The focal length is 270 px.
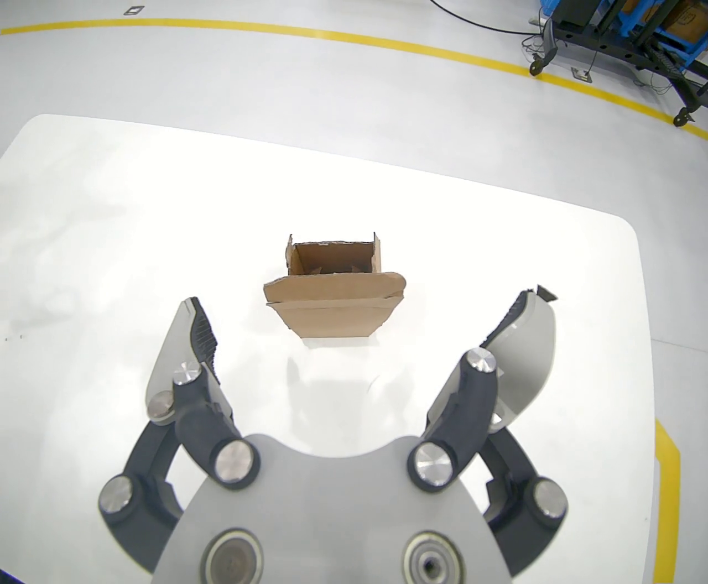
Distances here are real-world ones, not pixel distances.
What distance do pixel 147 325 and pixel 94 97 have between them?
171.7 centimetres

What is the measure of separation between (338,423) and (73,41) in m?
2.610

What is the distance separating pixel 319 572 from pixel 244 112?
152.7 centimetres

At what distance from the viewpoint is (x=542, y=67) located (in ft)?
4.294

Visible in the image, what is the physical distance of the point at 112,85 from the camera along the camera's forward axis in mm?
1269

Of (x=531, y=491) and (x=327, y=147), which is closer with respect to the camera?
(x=531, y=491)

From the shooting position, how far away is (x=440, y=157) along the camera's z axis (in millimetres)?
1159

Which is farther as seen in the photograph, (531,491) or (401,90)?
(401,90)

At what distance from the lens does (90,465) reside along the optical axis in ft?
0.851

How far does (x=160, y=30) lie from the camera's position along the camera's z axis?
1.422 m

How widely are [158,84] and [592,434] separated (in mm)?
1980

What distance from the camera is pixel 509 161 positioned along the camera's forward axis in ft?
3.803

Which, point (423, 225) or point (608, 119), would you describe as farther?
point (608, 119)

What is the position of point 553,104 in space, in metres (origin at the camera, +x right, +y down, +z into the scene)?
(1.141, -0.963, 1.295)

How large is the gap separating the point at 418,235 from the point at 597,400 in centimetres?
29.0

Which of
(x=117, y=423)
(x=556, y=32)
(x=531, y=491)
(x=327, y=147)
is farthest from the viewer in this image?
(x=556, y=32)

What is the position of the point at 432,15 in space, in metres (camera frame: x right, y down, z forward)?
(0.576, -1.692, 1.526)

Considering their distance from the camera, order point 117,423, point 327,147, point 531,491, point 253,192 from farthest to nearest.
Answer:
point 327,147
point 253,192
point 117,423
point 531,491

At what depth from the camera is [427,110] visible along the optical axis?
1.251 m

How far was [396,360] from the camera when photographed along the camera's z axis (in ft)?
0.976

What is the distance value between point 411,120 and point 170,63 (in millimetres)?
1317

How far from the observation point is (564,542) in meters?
0.238

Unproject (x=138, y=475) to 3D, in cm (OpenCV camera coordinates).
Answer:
(-5.5, 5.3, 6.8)
